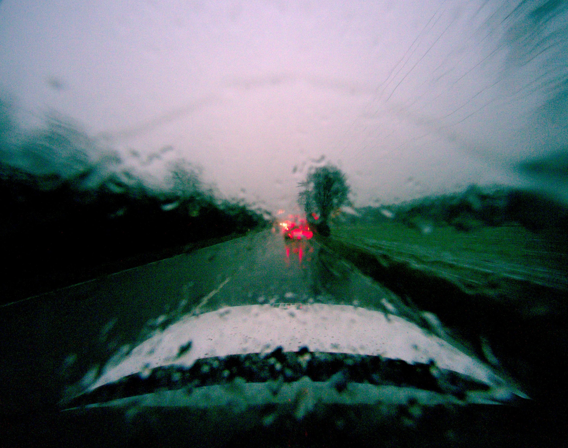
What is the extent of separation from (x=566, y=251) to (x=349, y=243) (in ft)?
30.4

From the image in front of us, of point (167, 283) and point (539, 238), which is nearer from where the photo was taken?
point (539, 238)

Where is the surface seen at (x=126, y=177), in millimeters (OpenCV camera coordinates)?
(-11495, -3207, 15157)

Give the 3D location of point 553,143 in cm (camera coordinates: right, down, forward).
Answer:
(466, -137, 372)

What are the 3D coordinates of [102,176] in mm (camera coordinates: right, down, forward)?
(-10650, -2625, 12214)

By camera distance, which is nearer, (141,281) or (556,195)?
(556,195)

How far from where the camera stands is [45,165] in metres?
9.52

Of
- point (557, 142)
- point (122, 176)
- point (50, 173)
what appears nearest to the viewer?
point (557, 142)

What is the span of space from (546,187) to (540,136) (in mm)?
1151

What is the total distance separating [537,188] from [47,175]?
51.6ft

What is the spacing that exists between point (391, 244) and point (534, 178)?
27.3 meters

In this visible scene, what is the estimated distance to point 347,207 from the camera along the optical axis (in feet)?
50.4

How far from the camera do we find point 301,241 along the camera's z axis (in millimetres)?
18387

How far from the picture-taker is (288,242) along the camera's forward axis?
59.6 ft

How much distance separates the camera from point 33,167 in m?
8.55

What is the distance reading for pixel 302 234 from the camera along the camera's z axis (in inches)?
727

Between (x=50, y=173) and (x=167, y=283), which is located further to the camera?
(x=50, y=173)

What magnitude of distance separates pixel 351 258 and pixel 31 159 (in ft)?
45.2

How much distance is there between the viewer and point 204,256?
390 inches

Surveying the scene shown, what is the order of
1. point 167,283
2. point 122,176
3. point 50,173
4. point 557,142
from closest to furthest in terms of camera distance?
1. point 557,142
2. point 167,283
3. point 50,173
4. point 122,176

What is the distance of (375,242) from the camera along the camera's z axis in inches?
1297

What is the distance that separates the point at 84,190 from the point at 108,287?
10125 mm

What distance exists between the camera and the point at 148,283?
18.5 feet
